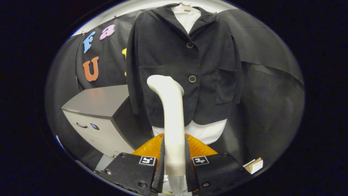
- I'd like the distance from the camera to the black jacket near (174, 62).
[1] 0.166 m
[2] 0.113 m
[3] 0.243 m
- 3
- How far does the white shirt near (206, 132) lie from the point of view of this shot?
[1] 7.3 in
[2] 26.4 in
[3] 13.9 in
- 3
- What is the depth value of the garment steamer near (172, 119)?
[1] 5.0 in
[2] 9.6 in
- 1
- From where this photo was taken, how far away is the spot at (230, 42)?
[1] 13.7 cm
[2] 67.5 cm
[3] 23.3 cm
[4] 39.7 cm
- 3
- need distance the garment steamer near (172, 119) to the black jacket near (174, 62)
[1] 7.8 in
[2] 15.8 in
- 1
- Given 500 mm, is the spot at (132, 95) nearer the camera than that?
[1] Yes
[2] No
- 1
